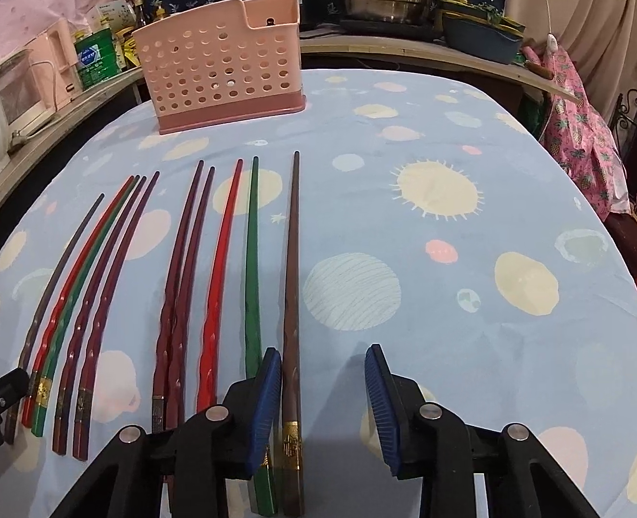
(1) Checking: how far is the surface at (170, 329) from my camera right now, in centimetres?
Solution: 13.7 cm
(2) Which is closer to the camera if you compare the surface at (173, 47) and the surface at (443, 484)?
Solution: the surface at (443, 484)
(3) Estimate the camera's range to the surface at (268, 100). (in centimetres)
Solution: 29.6 cm
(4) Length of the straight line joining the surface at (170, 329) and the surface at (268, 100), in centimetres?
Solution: 26.6 cm
